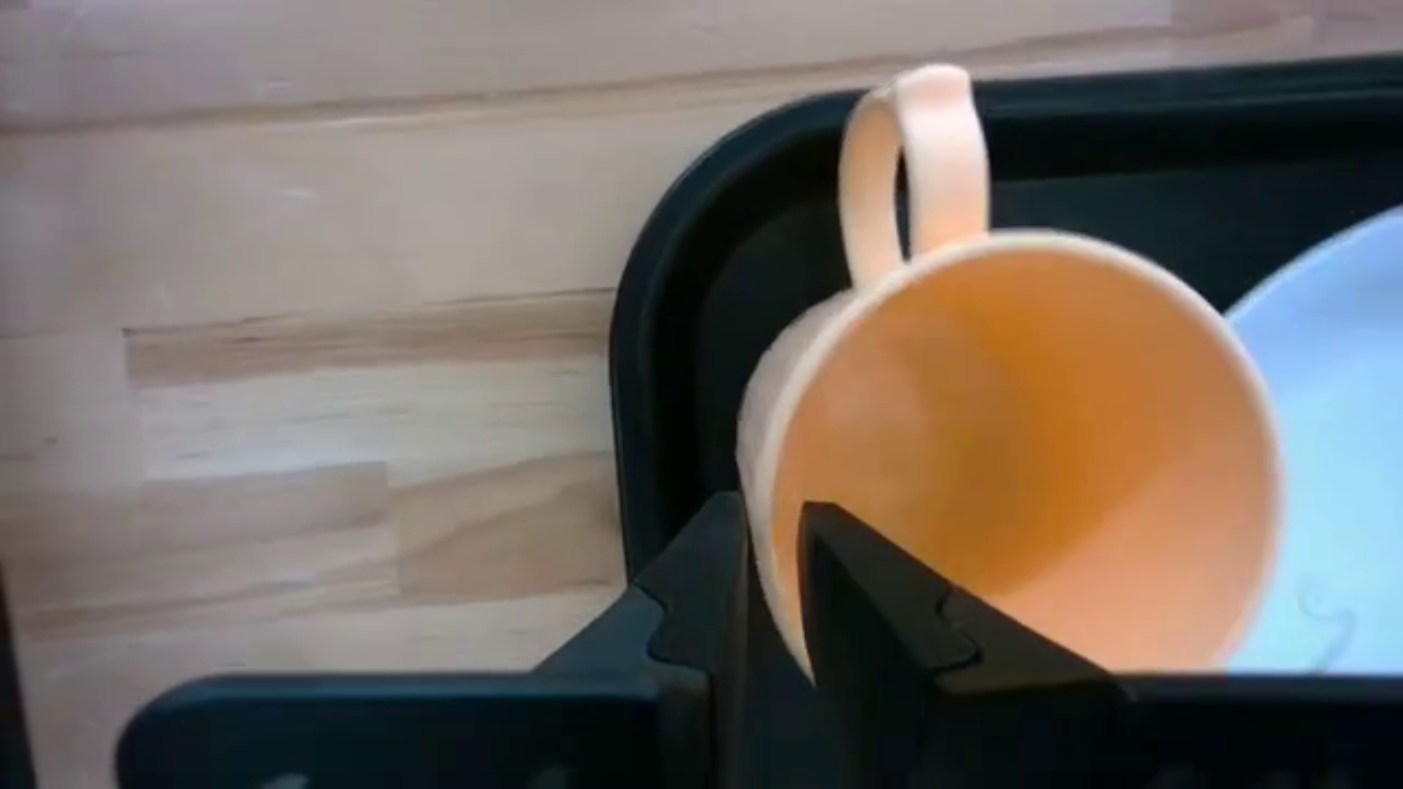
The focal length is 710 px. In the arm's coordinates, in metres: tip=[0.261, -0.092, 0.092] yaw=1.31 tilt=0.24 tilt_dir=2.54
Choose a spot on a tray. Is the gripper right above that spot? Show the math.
Tray: pixel (1211, 165)
Spot straight below the gripper: (714, 427)
Offset right in the image: about 0.147 m
Offset up in the image: about 0.078 m
Image right, in the arm's axes = (cos(yaw), sin(yaw)) = (cos(1.31), sin(1.31)) = (0.258, 0.966)
Image up, in the arm's axes = (-sin(yaw), cos(yaw)) = (-0.966, 0.258)
Move = offset right * image right + offset up * image up = 0.147 * (0.258, 0.966) + 0.078 * (-0.966, 0.258) = (-0.037, 0.162) m
Goal = tip + move = (0.261, -0.092) + (-0.037, 0.162) = (0.224, 0.070) m
Length of the move = sqrt((-0.037)^2 + 0.162^2) = 0.166 m
Lined up (within 0.02 m)? 0.166 >= 0.02, so no
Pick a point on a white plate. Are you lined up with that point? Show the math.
White plate: pixel (1318, 321)
Spot straight below the gripper: (714, 427)
Offset right in the image: about 0.174 m
Offset up in the image: about 0.031 m
Image right, in the arm's axes = (cos(yaw), sin(yaw)) = (cos(1.31), sin(1.31)) = (0.258, 0.966)
Image up, in the arm's axes = (-sin(yaw), cos(yaw)) = (-0.966, 0.258)
Move = offset right * image right + offset up * image up = 0.174 * (0.258, 0.966) + 0.031 * (-0.966, 0.258) = (0.015, 0.176) m
Goal = tip + move = (0.261, -0.092) + (0.015, 0.176) = (0.276, 0.084) m
Length of the move = sqrt(0.015^2 + 0.176^2) = 0.177 m
Lined up (within 0.02 m)? 0.177 >= 0.02, so no
